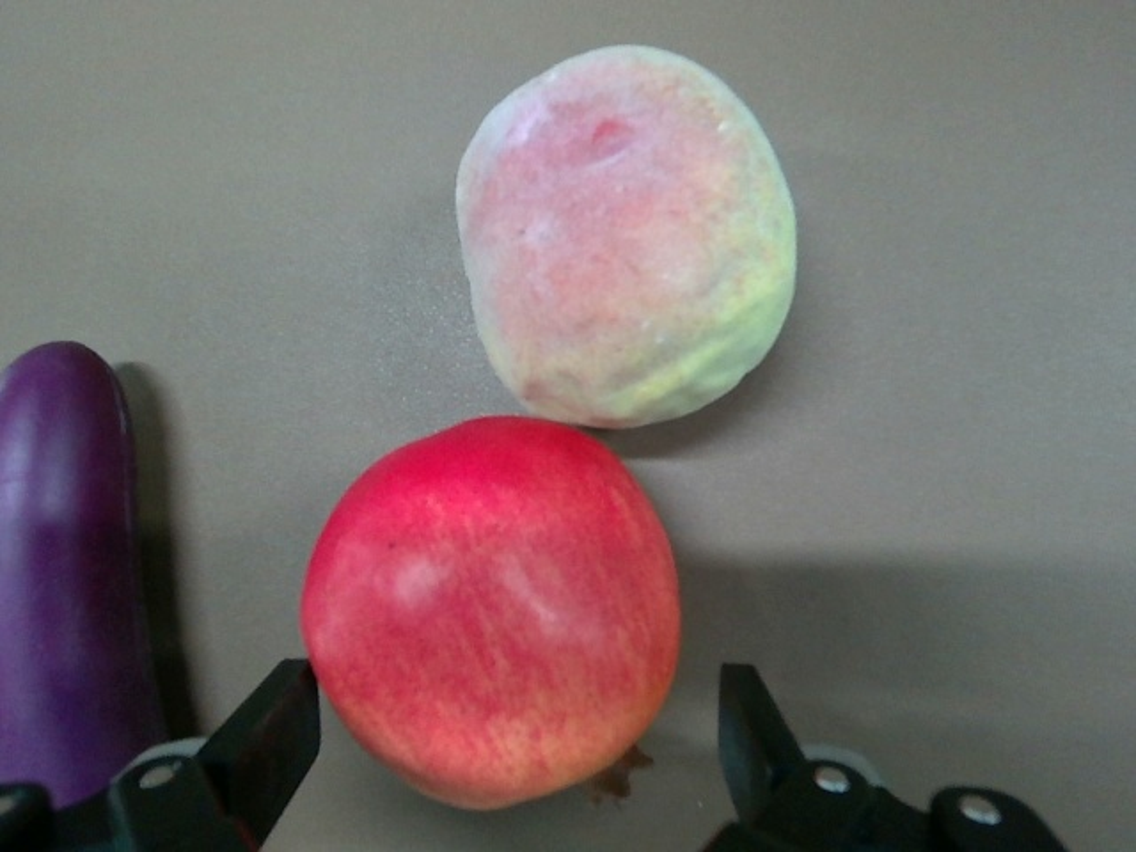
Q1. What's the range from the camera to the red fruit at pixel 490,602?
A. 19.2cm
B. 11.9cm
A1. B.

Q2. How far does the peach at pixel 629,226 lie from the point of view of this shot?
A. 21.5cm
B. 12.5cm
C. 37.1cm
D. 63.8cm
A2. B.

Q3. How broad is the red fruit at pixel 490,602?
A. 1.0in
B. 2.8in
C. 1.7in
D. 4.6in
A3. B.

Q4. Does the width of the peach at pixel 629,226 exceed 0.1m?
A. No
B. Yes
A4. A.

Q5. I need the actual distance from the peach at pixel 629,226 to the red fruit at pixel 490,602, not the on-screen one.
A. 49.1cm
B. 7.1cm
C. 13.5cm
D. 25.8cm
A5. B.

